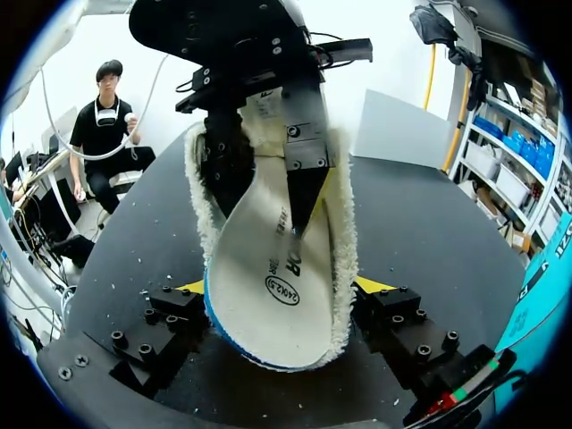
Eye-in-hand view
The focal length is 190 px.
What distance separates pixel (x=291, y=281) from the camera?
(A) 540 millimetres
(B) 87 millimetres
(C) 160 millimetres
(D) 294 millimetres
(B)
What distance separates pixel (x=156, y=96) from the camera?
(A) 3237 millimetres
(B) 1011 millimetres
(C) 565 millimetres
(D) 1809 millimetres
(B)
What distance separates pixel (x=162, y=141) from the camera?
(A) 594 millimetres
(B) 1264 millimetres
(B)
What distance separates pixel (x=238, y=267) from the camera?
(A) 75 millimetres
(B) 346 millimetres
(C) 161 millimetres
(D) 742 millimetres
(A)
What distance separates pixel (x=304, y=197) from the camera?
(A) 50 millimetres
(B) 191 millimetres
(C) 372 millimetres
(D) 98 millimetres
(D)
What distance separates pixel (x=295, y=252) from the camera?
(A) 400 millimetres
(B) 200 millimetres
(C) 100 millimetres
(C)
